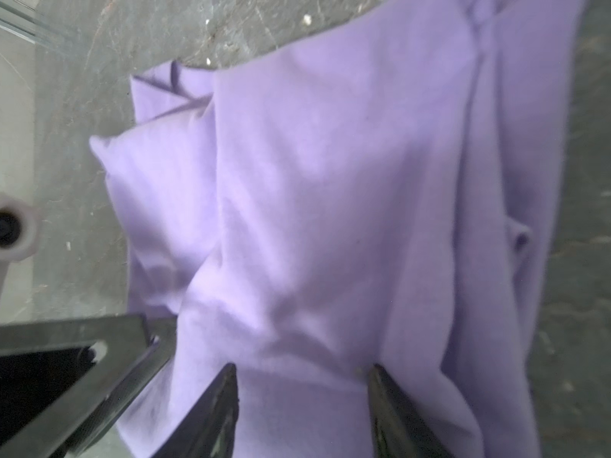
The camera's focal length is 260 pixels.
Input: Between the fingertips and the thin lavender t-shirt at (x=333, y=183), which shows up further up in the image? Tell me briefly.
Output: In the image, the thin lavender t-shirt at (x=333, y=183) appears further up.
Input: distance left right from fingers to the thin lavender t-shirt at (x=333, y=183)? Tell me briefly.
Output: Something like 12 millimetres right.
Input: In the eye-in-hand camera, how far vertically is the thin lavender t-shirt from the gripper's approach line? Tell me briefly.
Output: 57 millimetres up in the wrist view.
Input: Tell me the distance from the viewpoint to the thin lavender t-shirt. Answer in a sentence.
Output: I'd say 100 millimetres.
